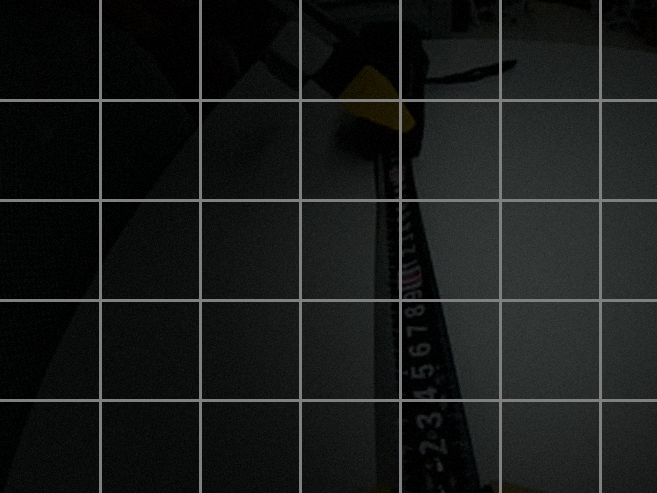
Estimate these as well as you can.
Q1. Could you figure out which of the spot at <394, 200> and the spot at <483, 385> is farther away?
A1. The spot at <394, 200>

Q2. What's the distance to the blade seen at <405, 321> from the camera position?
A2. Approximately 171 mm

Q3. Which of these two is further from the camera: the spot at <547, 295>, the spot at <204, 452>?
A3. The spot at <547, 295>

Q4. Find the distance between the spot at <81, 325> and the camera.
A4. Approximately 219 mm

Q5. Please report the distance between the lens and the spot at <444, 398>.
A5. Approximately 136 mm

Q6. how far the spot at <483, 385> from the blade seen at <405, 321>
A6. Approximately 39 mm

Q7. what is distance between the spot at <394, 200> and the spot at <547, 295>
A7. Approximately 98 mm

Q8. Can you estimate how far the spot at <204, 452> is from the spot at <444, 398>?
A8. Approximately 90 mm

